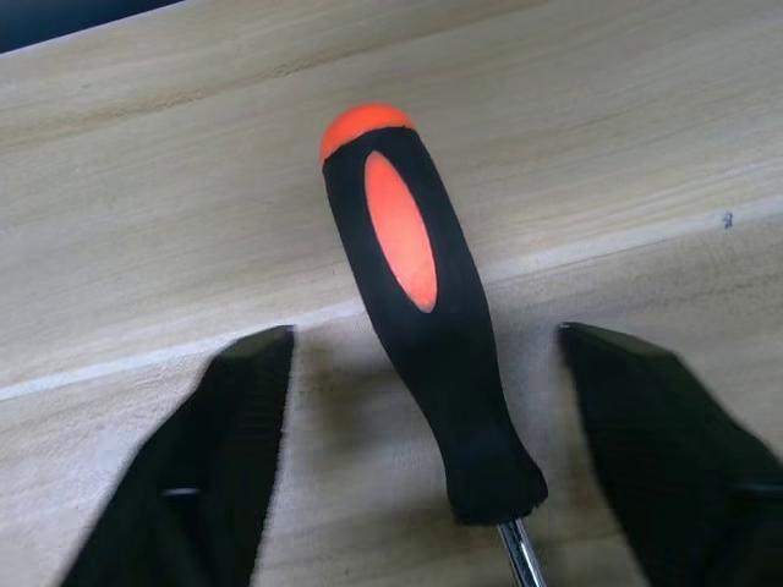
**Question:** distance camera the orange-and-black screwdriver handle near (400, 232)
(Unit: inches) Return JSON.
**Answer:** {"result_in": 3.7}

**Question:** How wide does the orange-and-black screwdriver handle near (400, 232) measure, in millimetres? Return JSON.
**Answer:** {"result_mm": 23}

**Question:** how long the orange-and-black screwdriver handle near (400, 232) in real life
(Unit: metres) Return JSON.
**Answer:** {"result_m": 0.088}

